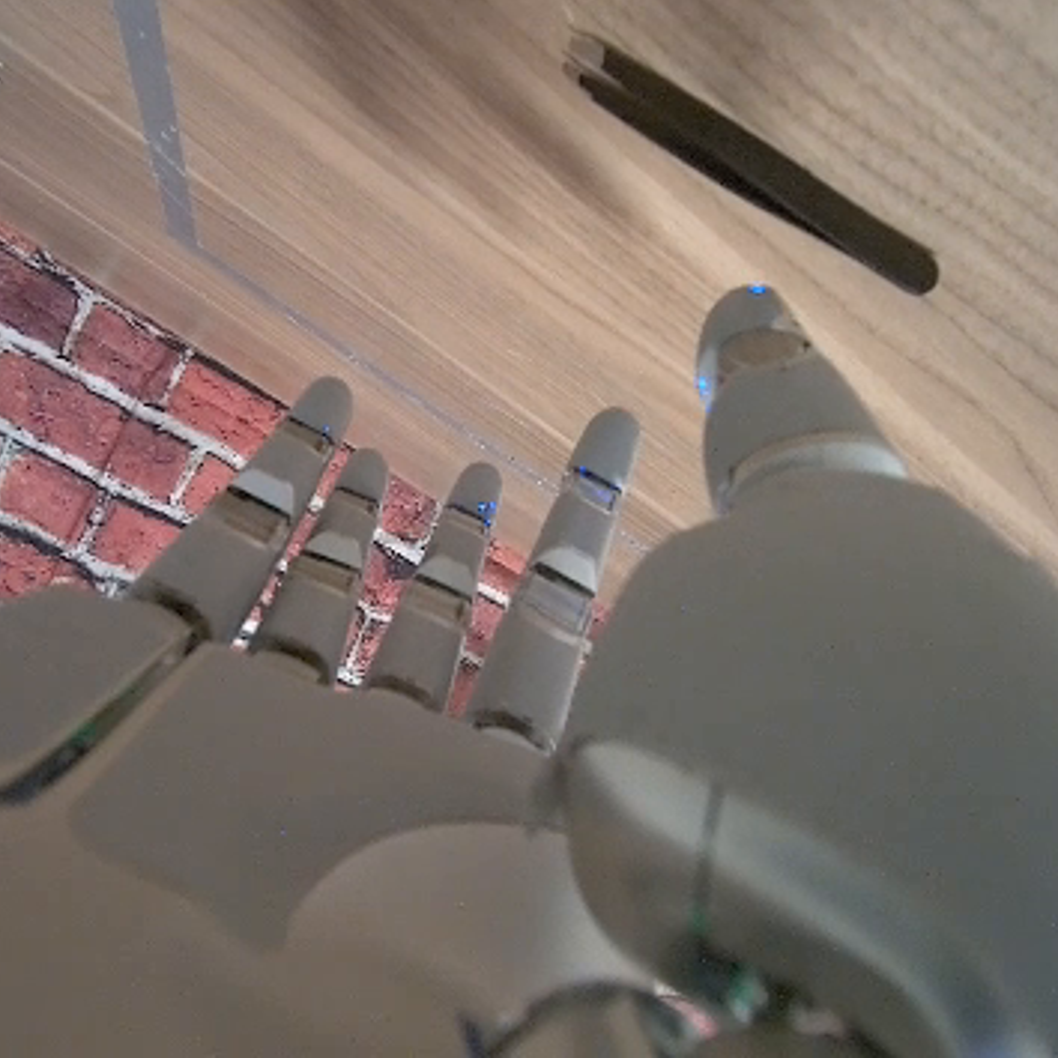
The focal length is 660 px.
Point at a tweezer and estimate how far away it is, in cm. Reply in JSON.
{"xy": [748, 165], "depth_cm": 14.9}
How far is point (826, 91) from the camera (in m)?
0.13
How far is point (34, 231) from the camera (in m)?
0.54
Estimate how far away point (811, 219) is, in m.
0.15
